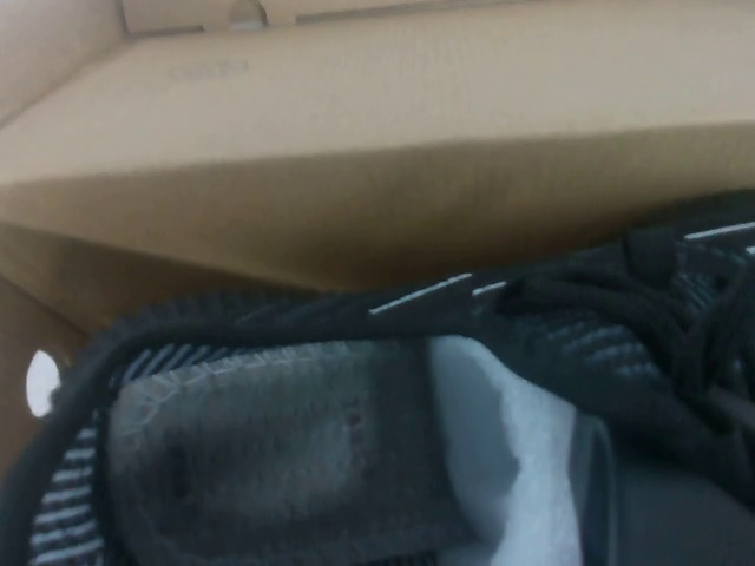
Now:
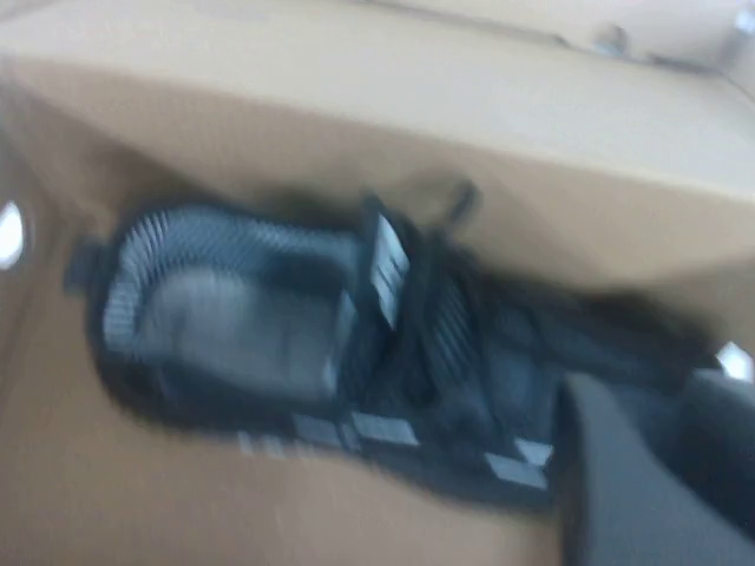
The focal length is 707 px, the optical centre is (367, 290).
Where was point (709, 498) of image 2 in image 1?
on the gripper
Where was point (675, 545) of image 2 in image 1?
on the gripper
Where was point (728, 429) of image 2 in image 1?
on the gripper
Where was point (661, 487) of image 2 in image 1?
on the gripper
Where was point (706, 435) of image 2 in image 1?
on the gripper
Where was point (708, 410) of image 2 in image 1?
on the gripper
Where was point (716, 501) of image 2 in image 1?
on the gripper
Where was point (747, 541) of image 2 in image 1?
on the gripper
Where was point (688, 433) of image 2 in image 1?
on the gripper
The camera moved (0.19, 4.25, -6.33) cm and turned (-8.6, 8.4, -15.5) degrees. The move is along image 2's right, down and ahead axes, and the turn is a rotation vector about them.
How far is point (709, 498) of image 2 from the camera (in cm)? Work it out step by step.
In image 1: it moves with the camera, so can't triangulate
Depth by eye ≈ 8.1 cm
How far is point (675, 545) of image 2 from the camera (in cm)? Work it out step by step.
In image 1: it moves with the camera, so can't triangulate
Depth by eye ≈ 7.0 cm
